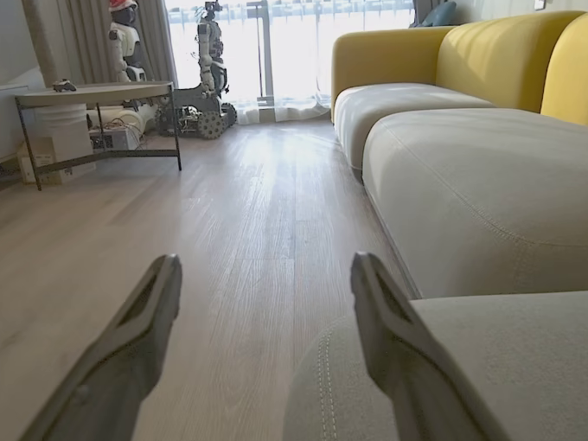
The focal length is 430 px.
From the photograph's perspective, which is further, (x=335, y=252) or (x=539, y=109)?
(x=539, y=109)

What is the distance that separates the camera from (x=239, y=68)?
3.67 metres

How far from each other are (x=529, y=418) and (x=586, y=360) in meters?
0.08

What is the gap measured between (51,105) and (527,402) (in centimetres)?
216.0

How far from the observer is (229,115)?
3.38m

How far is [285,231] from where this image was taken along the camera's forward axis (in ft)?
4.79

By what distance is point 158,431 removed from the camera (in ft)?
2.33

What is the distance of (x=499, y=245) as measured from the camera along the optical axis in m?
0.61

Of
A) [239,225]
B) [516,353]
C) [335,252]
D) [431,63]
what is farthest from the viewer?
[431,63]

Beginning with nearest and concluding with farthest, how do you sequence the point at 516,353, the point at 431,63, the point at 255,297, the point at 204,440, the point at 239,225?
the point at 516,353
the point at 204,440
the point at 255,297
the point at 239,225
the point at 431,63

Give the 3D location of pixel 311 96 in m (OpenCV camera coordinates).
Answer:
(0.152, -1.089, 3.754)

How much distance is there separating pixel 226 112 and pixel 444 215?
2848 millimetres

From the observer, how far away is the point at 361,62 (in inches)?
106.35

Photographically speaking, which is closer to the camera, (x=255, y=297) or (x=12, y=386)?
(x=12, y=386)

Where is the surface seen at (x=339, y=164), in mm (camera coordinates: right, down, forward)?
(228, -285, 2210)

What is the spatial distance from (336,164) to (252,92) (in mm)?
1839

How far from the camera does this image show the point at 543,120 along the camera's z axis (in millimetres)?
1193

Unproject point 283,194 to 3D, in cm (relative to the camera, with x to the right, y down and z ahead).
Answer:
(-4.8, -10.6, 179.9)

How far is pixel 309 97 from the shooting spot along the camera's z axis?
376.2 centimetres

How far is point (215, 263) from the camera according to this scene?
4.123 feet

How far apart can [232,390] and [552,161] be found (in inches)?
27.78

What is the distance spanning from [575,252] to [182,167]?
203.8 centimetres

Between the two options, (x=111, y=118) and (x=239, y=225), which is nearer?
(x=239, y=225)
